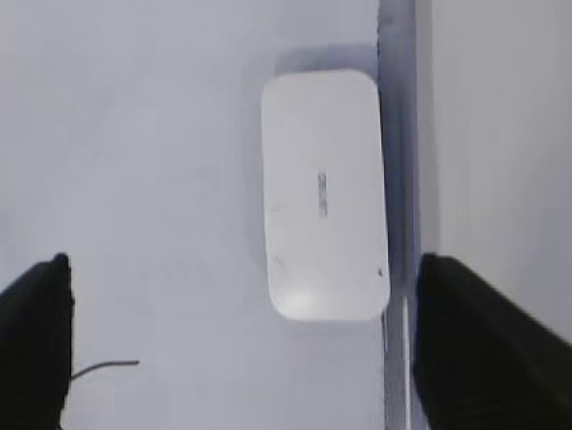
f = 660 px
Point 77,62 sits 38.3 cm from the camera.
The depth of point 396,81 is 36.5 cm.
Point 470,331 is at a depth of 9.9 cm.
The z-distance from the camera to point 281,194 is 34.9 cm.
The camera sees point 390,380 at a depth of 36.6 cm.
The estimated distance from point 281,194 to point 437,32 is 12.5 cm.
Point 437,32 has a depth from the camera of 36.5 cm.
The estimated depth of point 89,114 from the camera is 38.2 cm.
